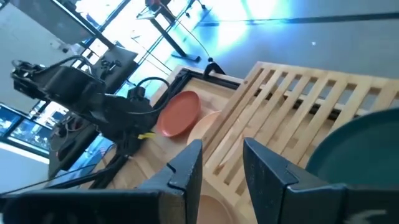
Fingertips to the teal plate @ column 358, row 149: how far? Use cm. -> 18.3 cm
